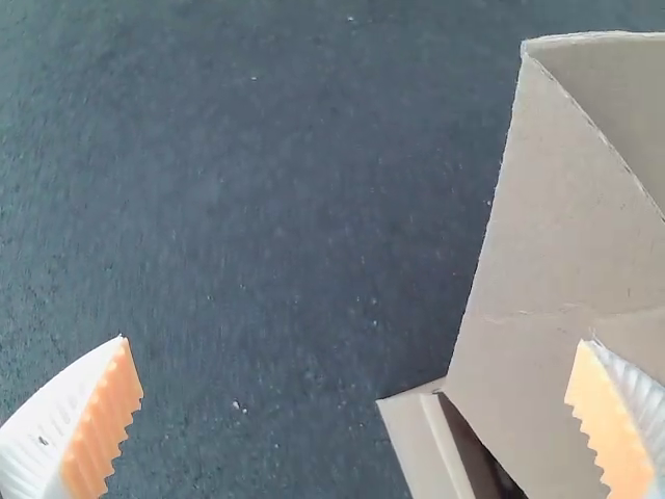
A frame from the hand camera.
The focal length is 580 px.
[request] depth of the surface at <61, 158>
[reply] Looks like 0.280 m.
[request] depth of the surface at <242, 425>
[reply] Looks like 0.256 m.
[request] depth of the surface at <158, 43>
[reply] Looks like 0.310 m.
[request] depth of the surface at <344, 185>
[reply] Looks like 0.298 m.
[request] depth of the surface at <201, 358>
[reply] Looks like 0.262 m.
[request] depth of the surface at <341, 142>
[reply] Looks like 0.305 m.
